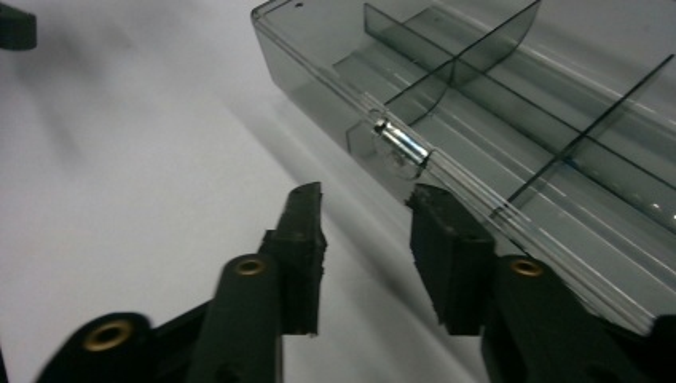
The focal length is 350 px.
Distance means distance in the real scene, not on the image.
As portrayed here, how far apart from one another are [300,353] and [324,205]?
58mm

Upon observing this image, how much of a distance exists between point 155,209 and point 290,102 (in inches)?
3.33

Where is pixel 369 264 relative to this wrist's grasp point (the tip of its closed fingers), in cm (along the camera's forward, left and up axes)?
(2.0, -0.3, -1.9)

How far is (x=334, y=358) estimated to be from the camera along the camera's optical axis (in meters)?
0.116

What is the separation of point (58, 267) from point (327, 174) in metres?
0.122

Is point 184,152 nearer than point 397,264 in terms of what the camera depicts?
No

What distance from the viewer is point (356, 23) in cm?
18.3

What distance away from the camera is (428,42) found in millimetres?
193

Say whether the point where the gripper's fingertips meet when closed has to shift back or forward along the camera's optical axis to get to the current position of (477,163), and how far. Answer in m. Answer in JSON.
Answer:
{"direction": "forward", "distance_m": 0.037}

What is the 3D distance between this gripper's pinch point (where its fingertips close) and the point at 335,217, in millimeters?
33

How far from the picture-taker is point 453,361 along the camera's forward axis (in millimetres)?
112

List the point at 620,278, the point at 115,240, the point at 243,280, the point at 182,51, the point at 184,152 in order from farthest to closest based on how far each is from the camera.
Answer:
1. the point at 182,51
2. the point at 184,152
3. the point at 115,240
4. the point at 620,278
5. the point at 243,280

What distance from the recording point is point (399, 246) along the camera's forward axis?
0.441 feet

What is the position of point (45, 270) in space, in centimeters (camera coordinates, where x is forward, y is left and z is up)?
(14.7, 12.4, -3.3)

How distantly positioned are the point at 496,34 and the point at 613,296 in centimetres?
11.9

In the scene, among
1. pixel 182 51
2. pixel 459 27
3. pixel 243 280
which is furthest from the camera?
pixel 182 51

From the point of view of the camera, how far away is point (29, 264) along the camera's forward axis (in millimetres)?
149

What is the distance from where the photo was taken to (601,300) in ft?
0.378

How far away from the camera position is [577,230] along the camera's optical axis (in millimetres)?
129

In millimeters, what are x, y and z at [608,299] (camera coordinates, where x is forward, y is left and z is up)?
(116, -92, -36)

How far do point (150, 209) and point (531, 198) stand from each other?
0.164 meters

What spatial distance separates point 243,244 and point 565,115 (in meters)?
0.155

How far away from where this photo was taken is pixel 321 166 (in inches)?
6.24

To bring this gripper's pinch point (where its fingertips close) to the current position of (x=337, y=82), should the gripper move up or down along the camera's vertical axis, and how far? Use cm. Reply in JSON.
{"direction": "up", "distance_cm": 4.7}

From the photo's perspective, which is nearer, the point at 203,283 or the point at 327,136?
the point at 203,283

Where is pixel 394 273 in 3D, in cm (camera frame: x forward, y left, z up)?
(12.9, -2.2, -3.0)

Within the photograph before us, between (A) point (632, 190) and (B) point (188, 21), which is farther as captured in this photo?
(B) point (188, 21)
